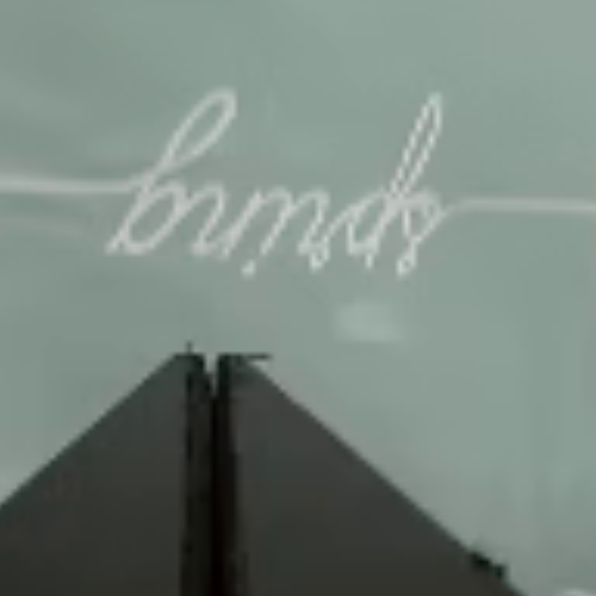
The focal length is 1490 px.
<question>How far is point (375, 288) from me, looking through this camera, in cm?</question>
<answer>36.4 centimetres</answer>
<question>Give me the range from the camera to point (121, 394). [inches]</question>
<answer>12.7 inches</answer>
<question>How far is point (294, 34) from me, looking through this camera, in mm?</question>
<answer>334 millimetres</answer>
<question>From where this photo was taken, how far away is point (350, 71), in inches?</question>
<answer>13.6 inches</answer>
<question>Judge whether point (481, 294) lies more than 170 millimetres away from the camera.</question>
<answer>yes</answer>
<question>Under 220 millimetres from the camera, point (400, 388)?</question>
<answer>no</answer>
